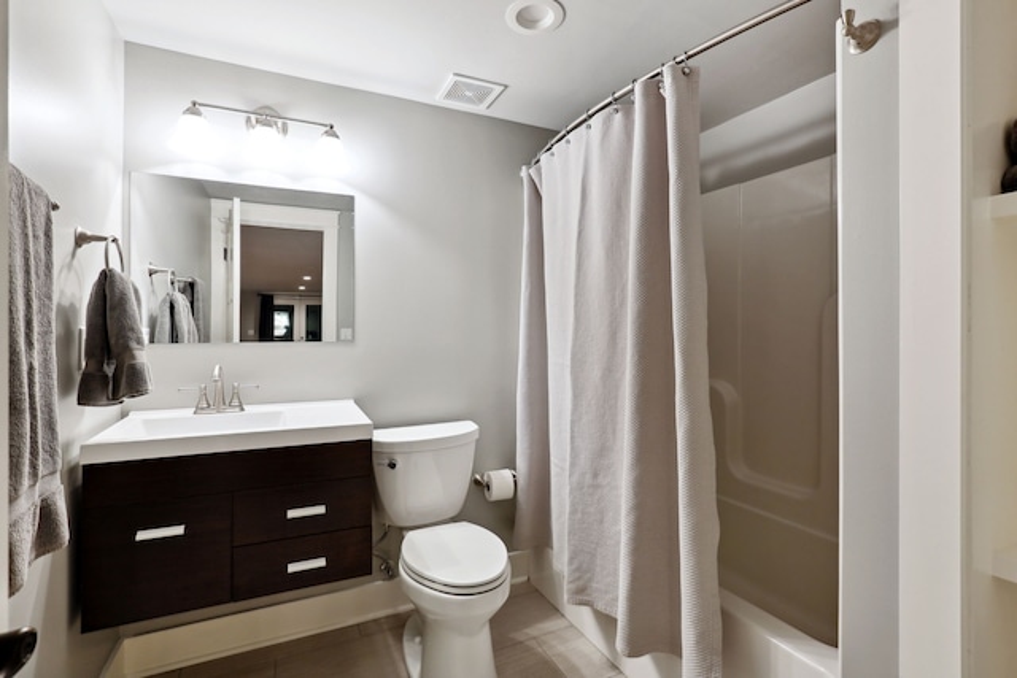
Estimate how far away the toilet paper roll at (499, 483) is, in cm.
226.6
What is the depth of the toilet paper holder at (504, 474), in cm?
235.7
